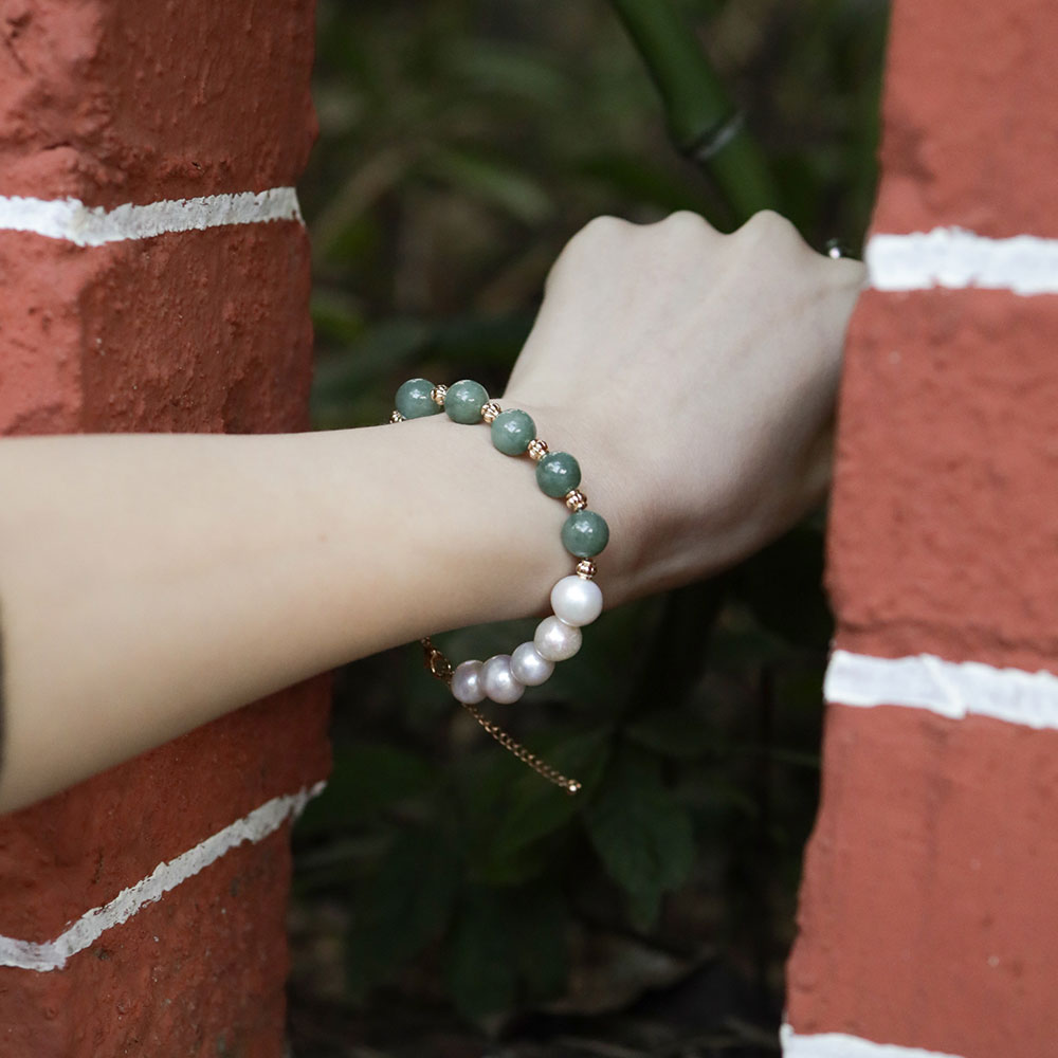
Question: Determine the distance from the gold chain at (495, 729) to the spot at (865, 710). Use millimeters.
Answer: 97 millimeters

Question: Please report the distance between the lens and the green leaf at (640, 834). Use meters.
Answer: 0.533 meters

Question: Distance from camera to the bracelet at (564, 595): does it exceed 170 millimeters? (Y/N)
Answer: Y

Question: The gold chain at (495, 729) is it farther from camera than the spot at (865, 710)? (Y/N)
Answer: Y

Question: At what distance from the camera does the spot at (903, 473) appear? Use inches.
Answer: 13.6 inches

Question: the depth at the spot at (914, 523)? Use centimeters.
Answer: 34.6 centimeters

